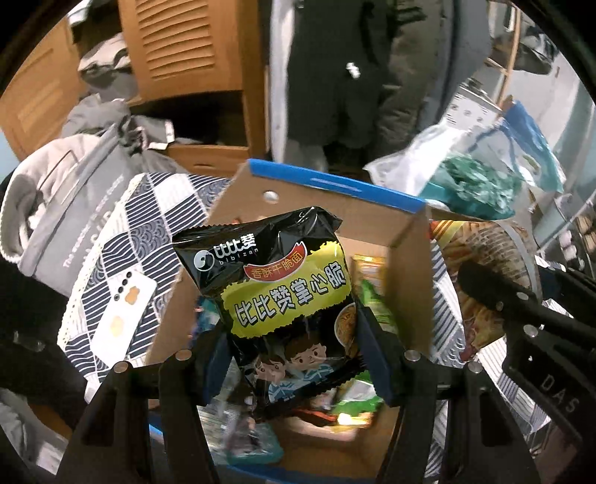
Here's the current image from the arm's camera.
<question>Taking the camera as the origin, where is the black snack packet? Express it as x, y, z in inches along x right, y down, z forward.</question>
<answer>-0.4, 0.5, 4.1</answer>
